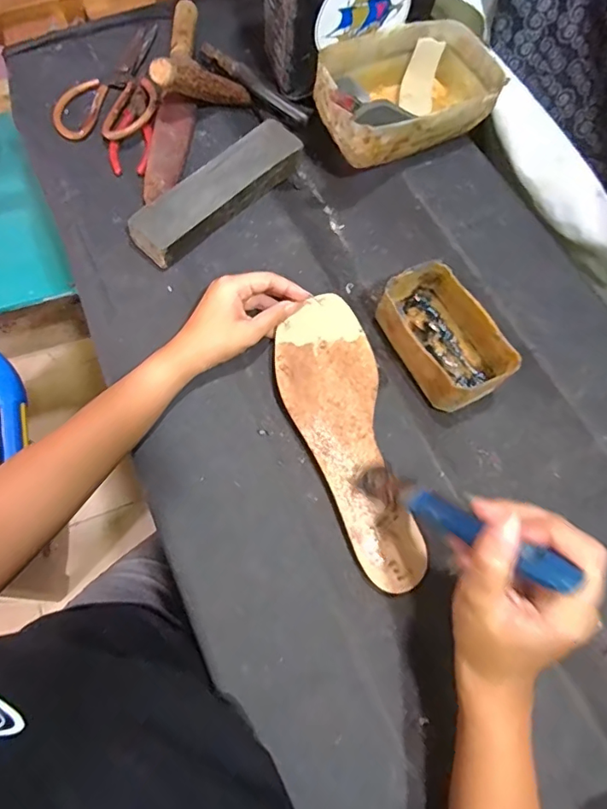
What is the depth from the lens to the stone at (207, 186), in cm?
50.6
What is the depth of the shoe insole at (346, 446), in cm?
41.5
